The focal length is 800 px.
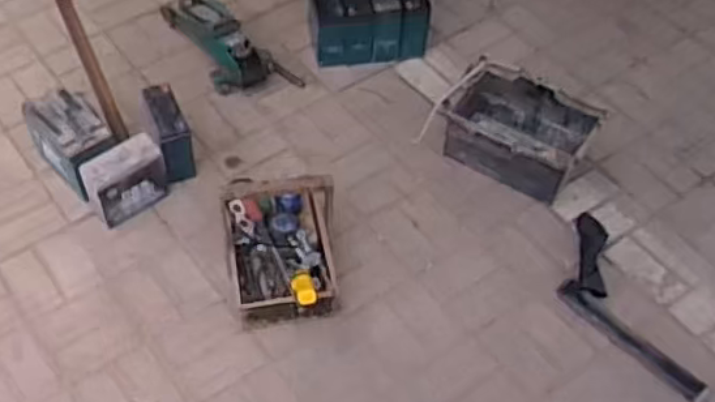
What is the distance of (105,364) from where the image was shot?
1.60m

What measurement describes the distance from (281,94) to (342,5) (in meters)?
0.26

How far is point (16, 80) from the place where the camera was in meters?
2.04

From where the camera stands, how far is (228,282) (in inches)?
66.30

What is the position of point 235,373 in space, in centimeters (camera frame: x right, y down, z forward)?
(-25.2, 35.5, 159.1)

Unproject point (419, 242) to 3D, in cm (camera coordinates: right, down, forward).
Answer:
(13.5, 9.7, 180.9)

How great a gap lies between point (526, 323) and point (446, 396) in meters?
0.27

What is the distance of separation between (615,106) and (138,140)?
1117 mm

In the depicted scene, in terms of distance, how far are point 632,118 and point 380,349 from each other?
0.84 meters

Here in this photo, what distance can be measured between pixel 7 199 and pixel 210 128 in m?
0.52

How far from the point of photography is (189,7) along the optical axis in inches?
84.25

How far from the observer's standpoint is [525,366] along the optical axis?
1.67 meters

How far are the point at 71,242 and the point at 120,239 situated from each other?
0.11 metres

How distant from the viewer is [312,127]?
6.543 feet

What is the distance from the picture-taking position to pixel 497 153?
183.0 cm

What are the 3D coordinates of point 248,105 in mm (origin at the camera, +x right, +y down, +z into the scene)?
(-275, -232, 2010)

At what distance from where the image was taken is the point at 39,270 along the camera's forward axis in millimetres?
1699

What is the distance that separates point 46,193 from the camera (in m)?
1.86
